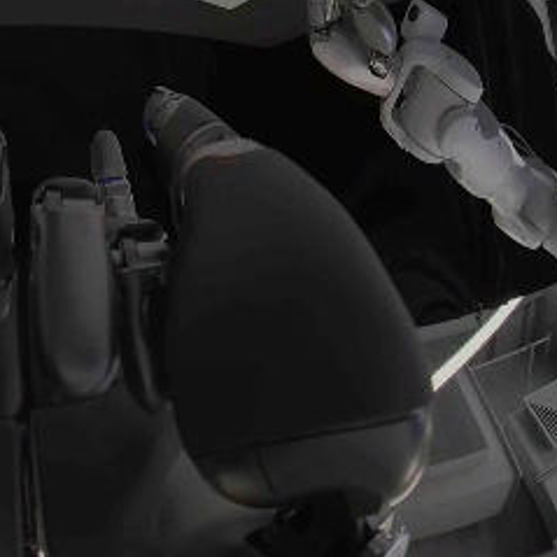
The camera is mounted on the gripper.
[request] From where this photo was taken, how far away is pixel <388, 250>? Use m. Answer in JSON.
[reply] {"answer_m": 1.164}
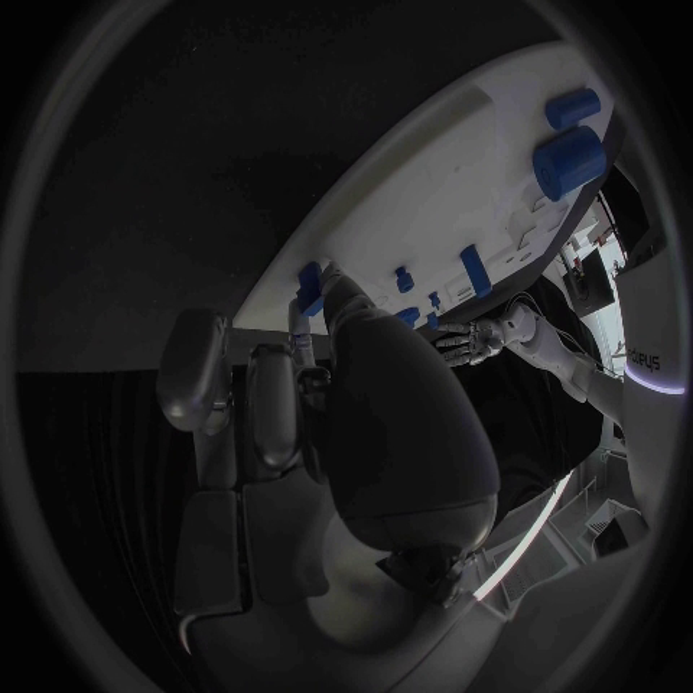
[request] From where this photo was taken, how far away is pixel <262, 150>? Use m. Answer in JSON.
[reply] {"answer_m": 0.064}
